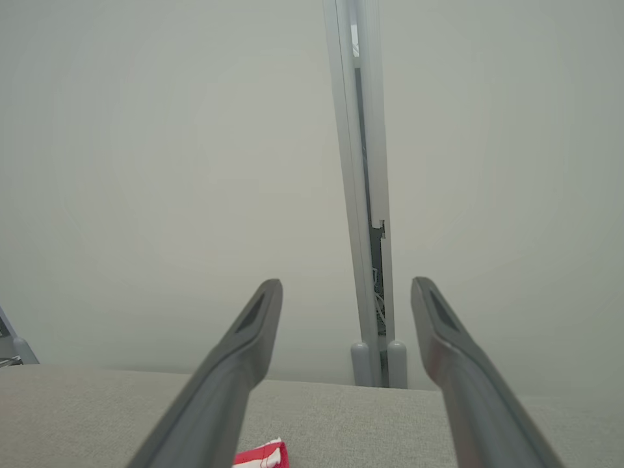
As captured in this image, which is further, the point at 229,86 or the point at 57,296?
the point at 57,296

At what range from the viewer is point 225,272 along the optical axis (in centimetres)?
64.5

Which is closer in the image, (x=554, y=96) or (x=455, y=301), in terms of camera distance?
(x=554, y=96)

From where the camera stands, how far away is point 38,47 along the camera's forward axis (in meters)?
0.577

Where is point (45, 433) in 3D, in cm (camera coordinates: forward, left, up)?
(35.8, 29.1, -21.7)

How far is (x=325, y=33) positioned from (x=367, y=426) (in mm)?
511

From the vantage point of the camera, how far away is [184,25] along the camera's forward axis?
51.0cm

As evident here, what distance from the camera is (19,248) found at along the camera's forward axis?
0.762 m

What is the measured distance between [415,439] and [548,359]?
0.387 m

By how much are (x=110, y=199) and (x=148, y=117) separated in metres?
0.191

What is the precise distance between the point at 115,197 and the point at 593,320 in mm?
883

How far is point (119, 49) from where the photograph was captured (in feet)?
1.803

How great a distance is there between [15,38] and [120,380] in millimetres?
616

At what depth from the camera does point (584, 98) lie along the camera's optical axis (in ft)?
1.271

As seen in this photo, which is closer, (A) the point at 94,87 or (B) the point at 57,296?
(A) the point at 94,87

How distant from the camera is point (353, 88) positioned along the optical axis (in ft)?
1.590

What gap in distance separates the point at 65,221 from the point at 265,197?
45.3 centimetres

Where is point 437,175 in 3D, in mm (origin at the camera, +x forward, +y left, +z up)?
(481, -195, 91)

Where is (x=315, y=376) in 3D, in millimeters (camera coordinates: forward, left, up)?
(674, -8, -299)

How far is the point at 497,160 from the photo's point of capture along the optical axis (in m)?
0.446

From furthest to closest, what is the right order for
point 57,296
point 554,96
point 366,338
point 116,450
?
point 57,296 > point 366,338 > point 554,96 > point 116,450

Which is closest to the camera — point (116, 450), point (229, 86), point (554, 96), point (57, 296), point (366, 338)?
point (116, 450)

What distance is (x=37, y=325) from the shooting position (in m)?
0.846
